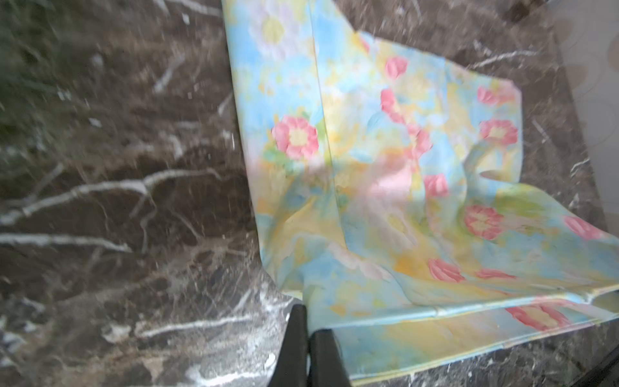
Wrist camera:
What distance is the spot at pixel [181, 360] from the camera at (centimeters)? around 17.0 centimeters
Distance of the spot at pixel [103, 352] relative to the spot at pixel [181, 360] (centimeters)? around 5.2 centimeters
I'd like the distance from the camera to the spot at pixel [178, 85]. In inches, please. around 7.7 inches
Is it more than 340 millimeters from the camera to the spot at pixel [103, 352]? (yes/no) no
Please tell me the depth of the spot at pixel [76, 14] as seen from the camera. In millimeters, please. around 177 millimeters
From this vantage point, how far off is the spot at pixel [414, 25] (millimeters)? around 319 millimeters
